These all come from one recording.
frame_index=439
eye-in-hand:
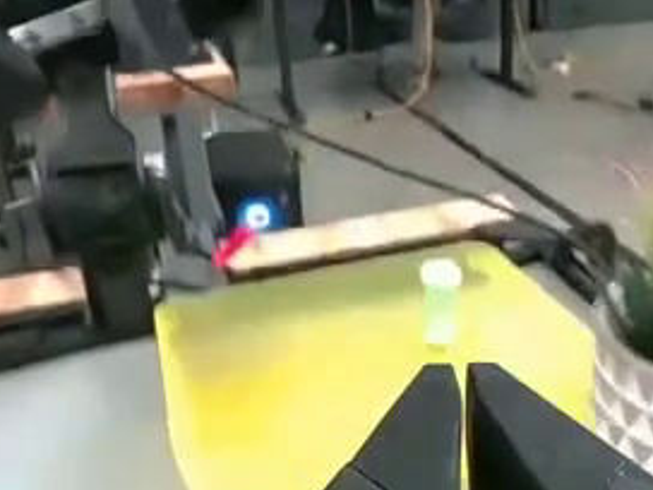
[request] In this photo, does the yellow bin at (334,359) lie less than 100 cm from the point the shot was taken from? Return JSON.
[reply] {"value": true}
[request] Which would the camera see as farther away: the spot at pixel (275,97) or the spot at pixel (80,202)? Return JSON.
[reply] {"value": "spot at pixel (275,97)"}
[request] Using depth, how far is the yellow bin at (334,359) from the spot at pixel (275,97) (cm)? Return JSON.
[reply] {"value_cm": 395.2}
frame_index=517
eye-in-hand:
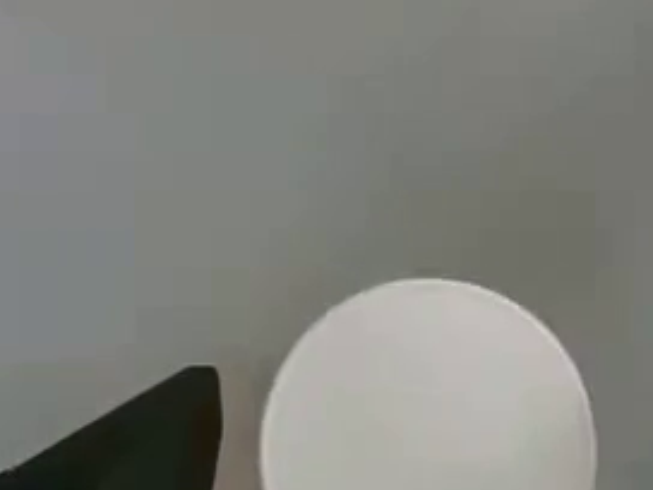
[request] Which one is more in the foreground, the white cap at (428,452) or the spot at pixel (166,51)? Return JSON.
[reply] {"value": "white cap at (428,452)"}
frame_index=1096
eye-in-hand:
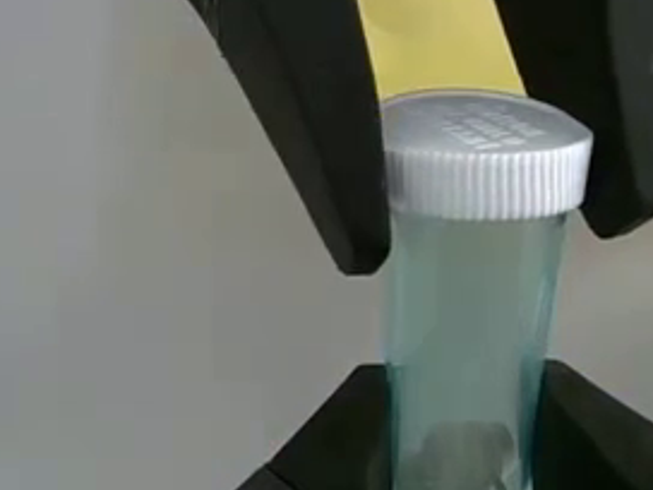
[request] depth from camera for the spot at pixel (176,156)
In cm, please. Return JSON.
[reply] {"value_cm": 31.3}
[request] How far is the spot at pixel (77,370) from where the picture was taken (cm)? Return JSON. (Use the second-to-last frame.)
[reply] {"value_cm": 16.2}
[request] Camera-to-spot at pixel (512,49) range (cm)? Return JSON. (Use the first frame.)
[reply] {"value_cm": 463.4}
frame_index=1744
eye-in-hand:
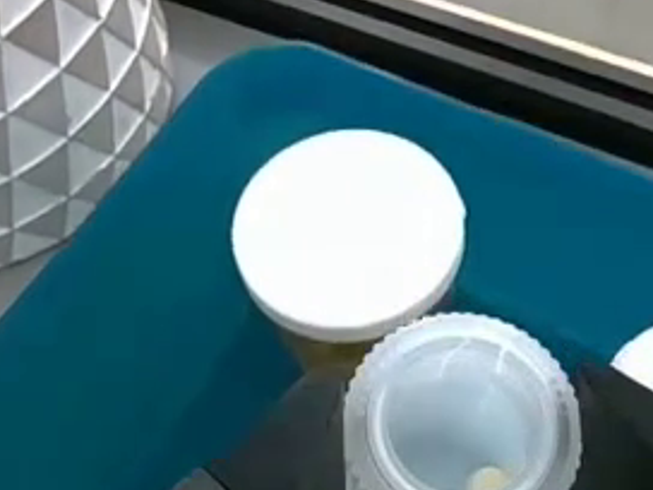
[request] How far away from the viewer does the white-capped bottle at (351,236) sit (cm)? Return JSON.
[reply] {"value_cm": 15.1}
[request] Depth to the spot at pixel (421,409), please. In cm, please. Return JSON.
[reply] {"value_cm": 10.2}
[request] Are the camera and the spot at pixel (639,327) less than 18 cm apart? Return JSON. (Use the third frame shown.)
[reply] {"value": false}
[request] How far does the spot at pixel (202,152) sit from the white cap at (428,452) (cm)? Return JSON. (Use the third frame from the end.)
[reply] {"value_cm": 9.7}
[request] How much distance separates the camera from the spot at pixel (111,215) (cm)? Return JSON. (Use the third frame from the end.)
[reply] {"value_cm": 16.9}
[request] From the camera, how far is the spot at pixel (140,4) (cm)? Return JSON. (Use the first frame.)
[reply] {"value_cm": 33.0}
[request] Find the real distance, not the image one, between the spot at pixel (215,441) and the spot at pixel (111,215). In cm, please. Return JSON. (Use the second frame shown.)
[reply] {"value_cm": 8.0}
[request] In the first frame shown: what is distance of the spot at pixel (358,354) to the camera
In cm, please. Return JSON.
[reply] {"value_cm": 59.0}
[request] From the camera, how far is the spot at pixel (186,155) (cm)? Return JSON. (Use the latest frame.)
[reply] {"value_cm": 17.9}
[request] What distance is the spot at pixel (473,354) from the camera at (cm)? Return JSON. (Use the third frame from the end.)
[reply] {"value_cm": 10.0}
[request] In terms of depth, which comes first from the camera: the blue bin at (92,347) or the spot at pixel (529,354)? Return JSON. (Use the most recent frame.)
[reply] {"value": "spot at pixel (529,354)"}
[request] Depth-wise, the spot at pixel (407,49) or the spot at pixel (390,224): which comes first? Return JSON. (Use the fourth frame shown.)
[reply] {"value": "spot at pixel (390,224)"}
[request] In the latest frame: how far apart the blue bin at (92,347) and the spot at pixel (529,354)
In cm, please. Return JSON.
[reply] {"value_cm": 10.6}
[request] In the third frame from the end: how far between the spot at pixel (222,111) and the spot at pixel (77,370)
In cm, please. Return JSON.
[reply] {"value_cm": 6.2}
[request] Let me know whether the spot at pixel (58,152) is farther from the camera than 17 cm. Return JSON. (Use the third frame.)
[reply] {"value": true}
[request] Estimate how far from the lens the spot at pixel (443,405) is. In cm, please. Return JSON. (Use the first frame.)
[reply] {"value_cm": 9.0}
